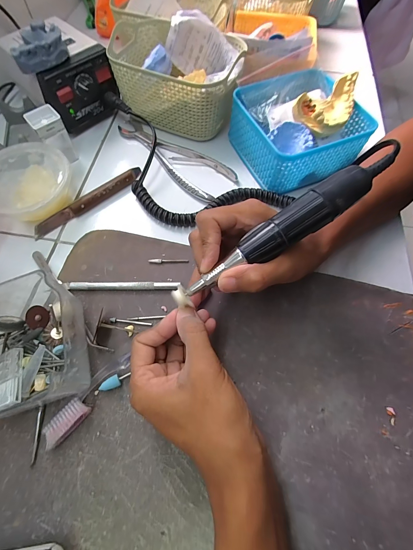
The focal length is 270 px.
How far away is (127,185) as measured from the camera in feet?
1.090

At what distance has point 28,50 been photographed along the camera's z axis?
28.5 cm

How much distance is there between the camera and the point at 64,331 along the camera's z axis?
234mm

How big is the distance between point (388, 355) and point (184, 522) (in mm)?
224

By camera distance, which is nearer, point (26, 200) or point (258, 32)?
point (26, 200)

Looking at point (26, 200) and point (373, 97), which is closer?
point (26, 200)

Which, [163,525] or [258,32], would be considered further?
[258,32]

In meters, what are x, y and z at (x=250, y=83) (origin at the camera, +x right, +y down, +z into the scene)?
(0.053, -0.239, 0.331)

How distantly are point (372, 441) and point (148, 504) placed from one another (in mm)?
186

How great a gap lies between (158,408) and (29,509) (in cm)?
13.6

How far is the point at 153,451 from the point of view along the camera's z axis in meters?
0.220

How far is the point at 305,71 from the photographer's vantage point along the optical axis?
349 mm

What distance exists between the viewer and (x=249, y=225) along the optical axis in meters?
0.214

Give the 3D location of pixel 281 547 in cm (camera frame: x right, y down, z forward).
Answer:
(4.3, 16.2, 16.4)

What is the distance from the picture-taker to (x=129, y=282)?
10.84 inches

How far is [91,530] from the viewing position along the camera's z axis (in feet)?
0.641

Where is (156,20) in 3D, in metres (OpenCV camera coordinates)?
(-0.071, -0.356, 0.361)

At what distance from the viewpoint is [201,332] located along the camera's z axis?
0.194 metres

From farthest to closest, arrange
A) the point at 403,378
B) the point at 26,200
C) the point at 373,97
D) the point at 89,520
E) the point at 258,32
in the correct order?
the point at 373,97
the point at 258,32
the point at 26,200
the point at 403,378
the point at 89,520

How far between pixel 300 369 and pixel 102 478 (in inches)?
7.42

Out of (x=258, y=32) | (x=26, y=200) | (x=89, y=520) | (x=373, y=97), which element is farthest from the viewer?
(x=373, y=97)

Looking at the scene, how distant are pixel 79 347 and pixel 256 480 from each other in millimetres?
171

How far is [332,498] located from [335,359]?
0.346 feet
